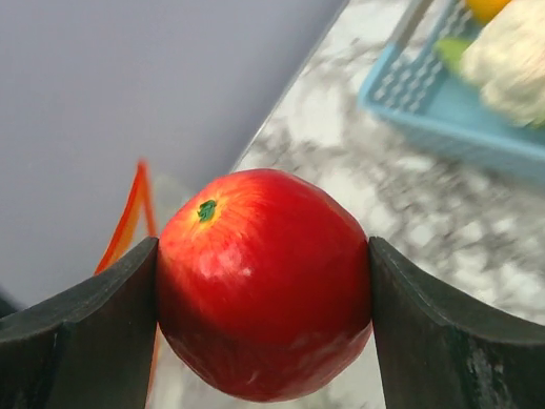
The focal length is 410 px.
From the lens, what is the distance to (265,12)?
56.7 cm

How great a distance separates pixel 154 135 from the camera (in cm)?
56.1

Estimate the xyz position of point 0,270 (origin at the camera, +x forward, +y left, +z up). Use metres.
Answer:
(0.535, 0.346, -0.084)

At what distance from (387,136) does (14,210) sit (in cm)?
45.3

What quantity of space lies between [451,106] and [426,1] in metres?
0.098

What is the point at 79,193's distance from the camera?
544mm

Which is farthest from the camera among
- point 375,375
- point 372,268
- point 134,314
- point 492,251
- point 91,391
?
point 375,375

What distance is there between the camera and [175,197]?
0.615 metres

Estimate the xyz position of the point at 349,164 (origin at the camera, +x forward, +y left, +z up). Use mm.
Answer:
(447, -84, 44)

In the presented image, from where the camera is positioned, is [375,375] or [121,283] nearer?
[121,283]

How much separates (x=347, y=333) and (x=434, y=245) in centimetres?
25.6

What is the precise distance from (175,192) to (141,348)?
510mm

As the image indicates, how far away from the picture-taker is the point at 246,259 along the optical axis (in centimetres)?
11.3

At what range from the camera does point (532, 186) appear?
1.026 feet

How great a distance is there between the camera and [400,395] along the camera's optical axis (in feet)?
0.359

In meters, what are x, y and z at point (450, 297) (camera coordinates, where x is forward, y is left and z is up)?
(0.089, -0.039, -0.020)

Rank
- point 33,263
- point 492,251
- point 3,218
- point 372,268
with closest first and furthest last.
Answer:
point 372,268, point 492,251, point 3,218, point 33,263

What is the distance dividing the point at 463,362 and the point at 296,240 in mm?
55

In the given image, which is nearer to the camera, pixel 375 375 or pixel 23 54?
pixel 375 375

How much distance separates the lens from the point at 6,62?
446mm

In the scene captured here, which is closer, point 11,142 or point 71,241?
point 11,142

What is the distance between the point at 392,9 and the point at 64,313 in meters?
0.522

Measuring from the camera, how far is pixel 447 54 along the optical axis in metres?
0.360
